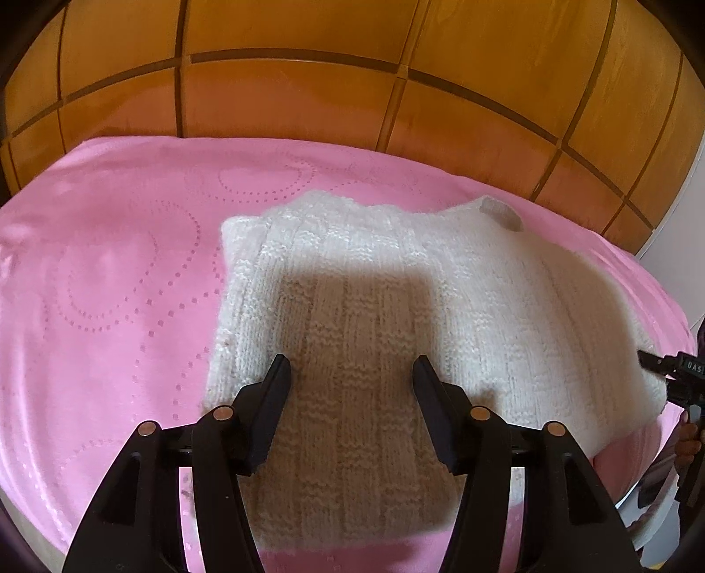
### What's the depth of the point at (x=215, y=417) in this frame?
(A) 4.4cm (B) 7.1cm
B

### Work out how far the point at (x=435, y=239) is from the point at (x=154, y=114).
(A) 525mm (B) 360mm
A

